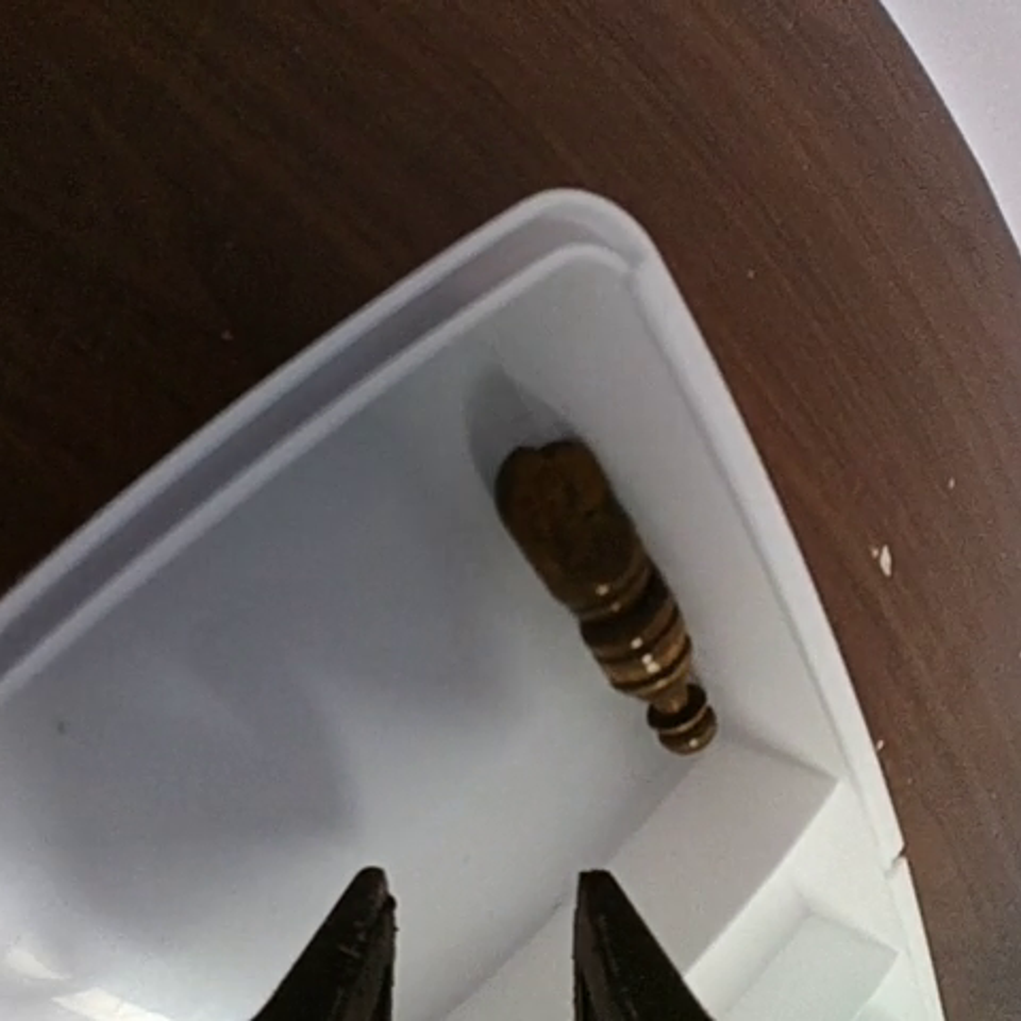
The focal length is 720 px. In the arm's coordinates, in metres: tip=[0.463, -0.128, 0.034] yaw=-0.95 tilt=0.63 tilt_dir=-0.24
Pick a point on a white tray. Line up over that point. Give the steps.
White tray: at (292, 671)
Where the gripper would land: (425, 846)
Gap right in the image ≈ -0.021 m
Gap up in the image ≈ 0.032 m
Image right, in the arm's axes = (cos(yaw), sin(yaw)) = (cos(-0.95), sin(-0.95)) = (0.582, -0.813)
Image up, in the arm's axes = (-sin(yaw), cos(yaw)) = (0.813, 0.582)
Move = gap right * image right + gap up * image up = -0.021 * (0.582, -0.813) + 0.032 * (0.813, 0.582) = (0.014, 0.036) m
Target = tip + move = (0.463, -0.128) + (0.014, 0.036) = (0.477, -0.092) m
Length of the move = sqrt(0.014^2 + 0.036^2) = 0.039 m
Lined up before moving (within 0.02 m)? 0.039 >= 0.02, so no
